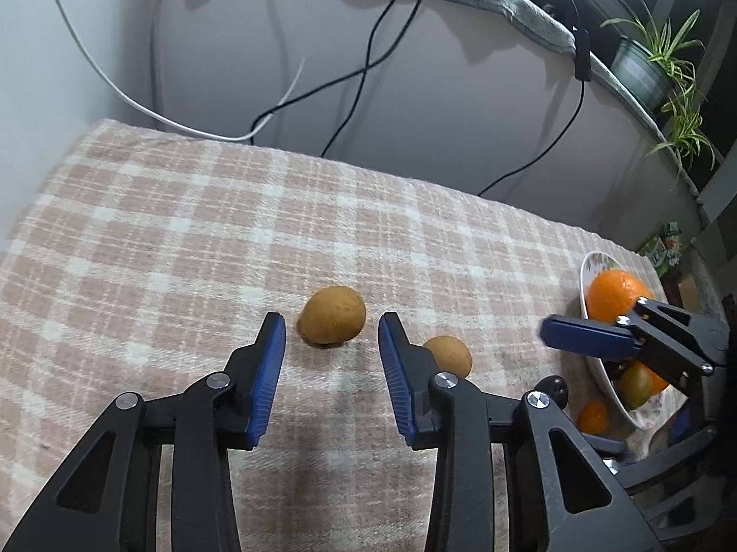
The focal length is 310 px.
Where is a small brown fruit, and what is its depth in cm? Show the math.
Location: (334, 316)
Opposite edges: (299, 320), (365, 309)
Apparent span = √((365 - 299)² + (320 - 309)²) = 67 px
Actual span ≈ 3.1 cm
Distance = focal length × actual span / apparent span = 310 × 3.1 / 67 = 14.3 cm
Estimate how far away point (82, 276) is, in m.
0.123
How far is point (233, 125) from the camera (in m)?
0.361
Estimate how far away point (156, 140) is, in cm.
19.5
